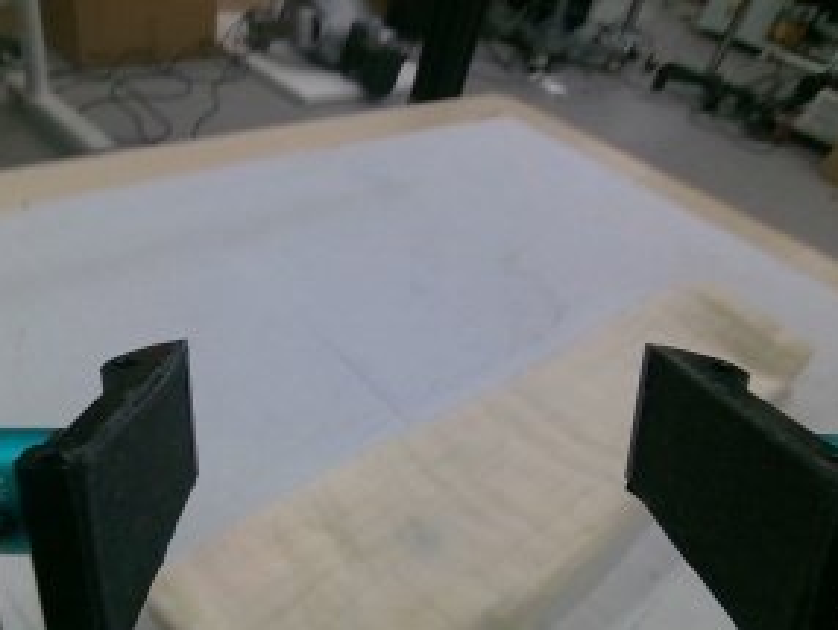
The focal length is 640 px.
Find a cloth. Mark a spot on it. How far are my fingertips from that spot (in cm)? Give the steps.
Where the fingertips would meet: at (406, 394), depth ≈ 11.4 cm
Cloth: at (367, 596), depth ≈ 17.7 cm
Forward = object depth - fingertip depth = 17.7 - 11.4 = 6.3 cm
Right of the fingertips ≈ -0.5 cm
Down from the fingertips ≈ 6.1 cm
Total distance = sqrt(forward^2 + right^2 + down^2) = sqrt(6.3^2 + (-0.5)^2 + 6.1^2) = 8.8 cm
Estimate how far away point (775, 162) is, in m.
2.612
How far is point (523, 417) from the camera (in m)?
0.237
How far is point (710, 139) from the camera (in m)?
2.702
